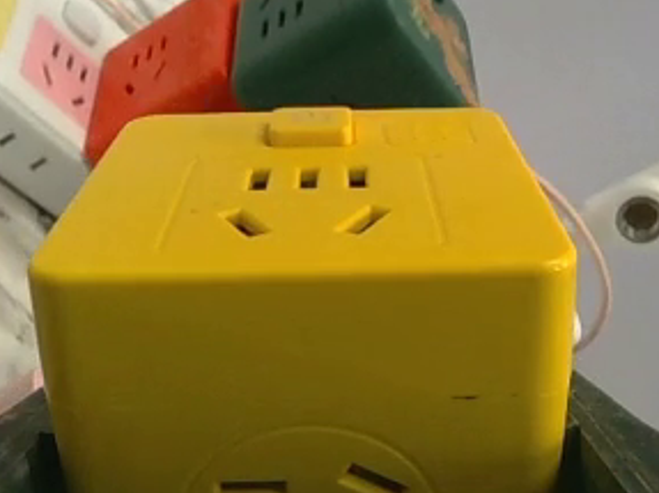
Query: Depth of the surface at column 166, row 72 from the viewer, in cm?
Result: 29.3 cm
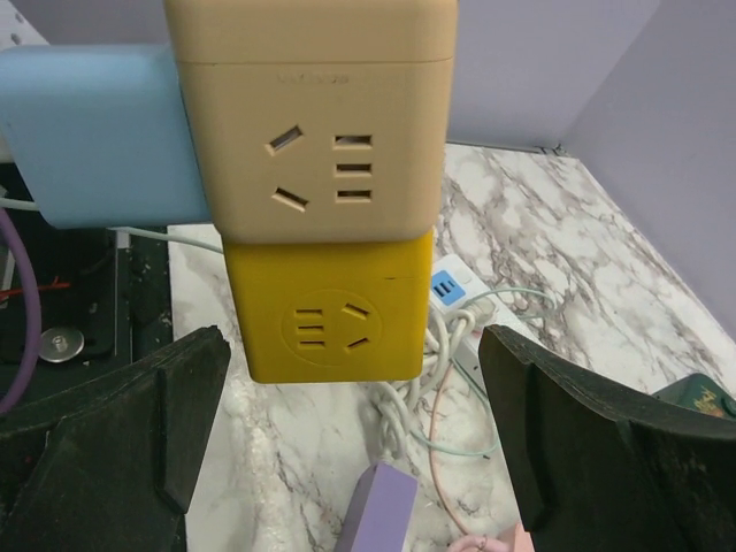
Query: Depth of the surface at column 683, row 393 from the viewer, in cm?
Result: 30.2 cm
